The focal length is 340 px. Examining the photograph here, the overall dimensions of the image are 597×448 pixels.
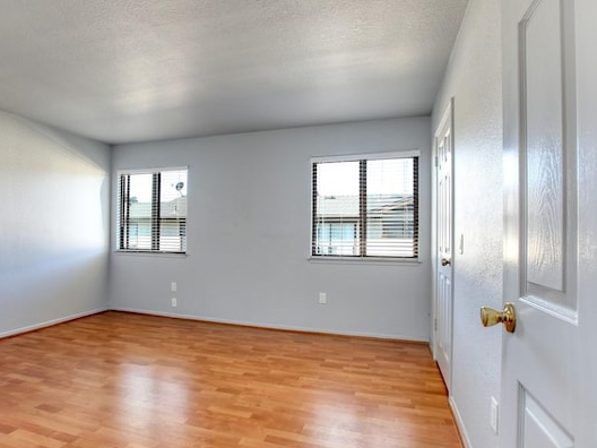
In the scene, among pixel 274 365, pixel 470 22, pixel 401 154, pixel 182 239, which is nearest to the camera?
pixel 470 22

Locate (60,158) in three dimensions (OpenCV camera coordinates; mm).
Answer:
(-2999, -817, 4170)

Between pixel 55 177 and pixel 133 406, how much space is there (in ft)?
10.6

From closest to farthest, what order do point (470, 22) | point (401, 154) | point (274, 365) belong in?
point (470, 22)
point (274, 365)
point (401, 154)

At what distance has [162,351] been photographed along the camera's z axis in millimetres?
3270

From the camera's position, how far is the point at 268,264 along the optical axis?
13.7ft

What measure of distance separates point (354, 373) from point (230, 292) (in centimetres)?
205

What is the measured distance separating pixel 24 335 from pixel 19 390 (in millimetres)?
1656

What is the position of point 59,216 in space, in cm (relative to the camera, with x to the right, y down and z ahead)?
(-301, -9, 415)

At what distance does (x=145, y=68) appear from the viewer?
2.58 m

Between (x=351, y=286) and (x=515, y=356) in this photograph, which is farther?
(x=351, y=286)

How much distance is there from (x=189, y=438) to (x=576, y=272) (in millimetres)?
2029

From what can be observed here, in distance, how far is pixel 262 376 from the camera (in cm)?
273

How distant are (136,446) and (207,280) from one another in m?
2.71

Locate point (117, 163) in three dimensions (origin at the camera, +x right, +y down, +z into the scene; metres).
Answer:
(-2.69, -0.89, 4.93)

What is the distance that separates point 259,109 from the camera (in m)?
3.48

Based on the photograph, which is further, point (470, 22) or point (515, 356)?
point (470, 22)

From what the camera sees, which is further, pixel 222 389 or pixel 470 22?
pixel 222 389

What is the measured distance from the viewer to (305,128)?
4.09m

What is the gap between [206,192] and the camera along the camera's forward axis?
4.48 meters

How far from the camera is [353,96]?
10.4 feet

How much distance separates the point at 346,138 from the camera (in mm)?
3960

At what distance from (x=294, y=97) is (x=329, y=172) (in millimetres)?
1106
